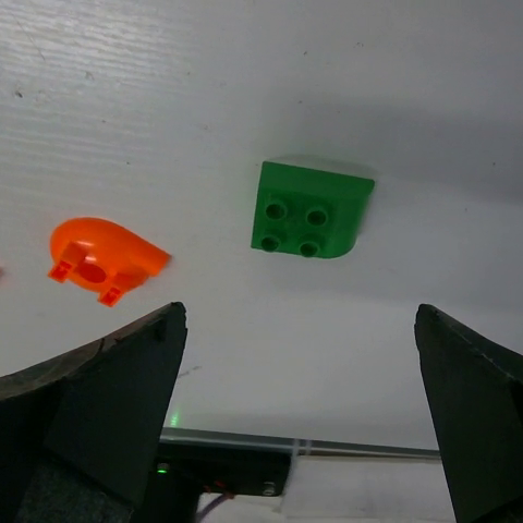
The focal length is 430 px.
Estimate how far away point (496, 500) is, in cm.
8.2
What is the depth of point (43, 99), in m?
0.16
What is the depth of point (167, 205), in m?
0.19
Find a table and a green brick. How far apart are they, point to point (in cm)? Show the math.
Table: pixel (447, 87), depth: about 15.5 cm
Green brick: pixel (311, 207), depth: about 16.4 cm
Gap in the image plane: about 6.5 cm
Depth gap = 16.4 - 15.5 = 0.9 cm
Distance = sqrt(gap in the image plane^2 + depth gap^2) = sqrt(6.5^2 + 0.9^2) = 6.6 cm
